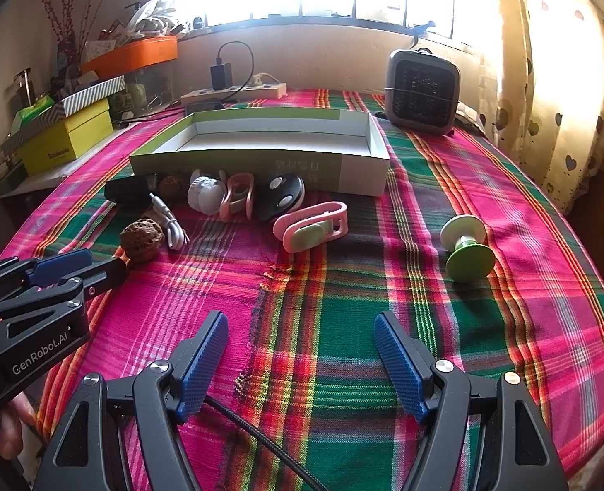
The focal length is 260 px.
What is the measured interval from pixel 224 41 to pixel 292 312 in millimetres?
756

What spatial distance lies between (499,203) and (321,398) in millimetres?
259

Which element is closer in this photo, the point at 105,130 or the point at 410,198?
the point at 410,198

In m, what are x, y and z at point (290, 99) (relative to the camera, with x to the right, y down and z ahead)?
(-0.024, -0.316, 0.485)

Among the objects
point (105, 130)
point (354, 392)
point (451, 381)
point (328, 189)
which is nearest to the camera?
point (451, 381)

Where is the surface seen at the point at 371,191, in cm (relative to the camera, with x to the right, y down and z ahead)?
(5.7, -4.4, 19.9)

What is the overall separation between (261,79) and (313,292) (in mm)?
606

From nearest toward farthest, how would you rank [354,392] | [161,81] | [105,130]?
1. [354,392]
2. [105,130]
3. [161,81]

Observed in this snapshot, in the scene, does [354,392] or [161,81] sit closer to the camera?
[354,392]

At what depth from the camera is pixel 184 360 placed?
0.246 feet

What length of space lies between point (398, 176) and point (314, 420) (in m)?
0.21

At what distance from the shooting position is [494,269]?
0.14 meters

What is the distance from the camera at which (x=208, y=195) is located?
0.17 m

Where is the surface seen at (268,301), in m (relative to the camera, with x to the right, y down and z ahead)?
(-0.018, 0.030, 0.132)

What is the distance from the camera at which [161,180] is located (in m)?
0.19

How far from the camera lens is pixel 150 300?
130mm

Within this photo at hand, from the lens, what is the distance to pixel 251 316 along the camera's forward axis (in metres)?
0.13

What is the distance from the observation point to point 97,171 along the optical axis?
0.28m

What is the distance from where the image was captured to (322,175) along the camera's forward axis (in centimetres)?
19.5

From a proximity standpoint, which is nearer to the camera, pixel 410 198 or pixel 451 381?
pixel 451 381

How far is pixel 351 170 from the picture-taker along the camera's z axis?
18.8cm

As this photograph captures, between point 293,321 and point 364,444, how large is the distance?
0.07 meters

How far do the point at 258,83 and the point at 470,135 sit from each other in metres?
0.48
